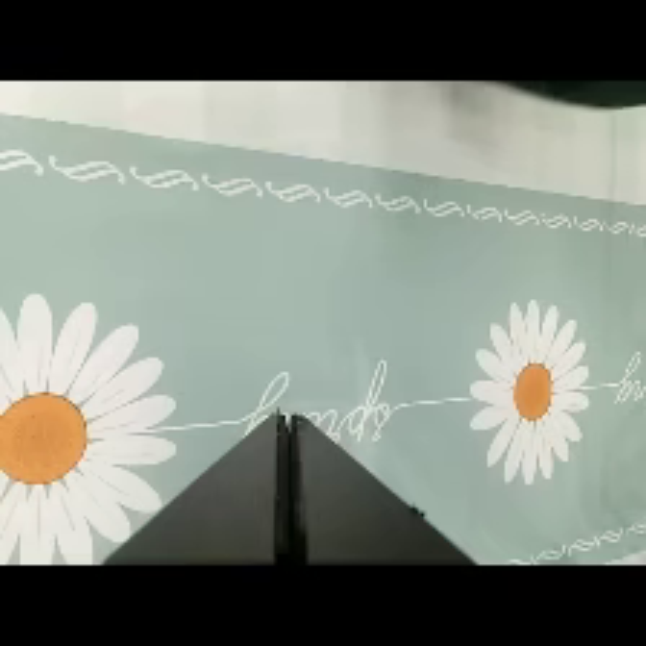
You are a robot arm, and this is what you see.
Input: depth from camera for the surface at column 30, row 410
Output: 28.4cm
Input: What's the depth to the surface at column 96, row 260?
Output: 29.8cm
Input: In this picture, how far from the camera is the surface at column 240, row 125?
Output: 33.4cm
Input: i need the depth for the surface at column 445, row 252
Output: 40.9cm
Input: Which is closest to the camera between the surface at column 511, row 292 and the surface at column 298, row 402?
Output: the surface at column 298, row 402
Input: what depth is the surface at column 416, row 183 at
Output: 39.6cm
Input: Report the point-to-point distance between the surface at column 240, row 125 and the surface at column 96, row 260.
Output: 9.8cm
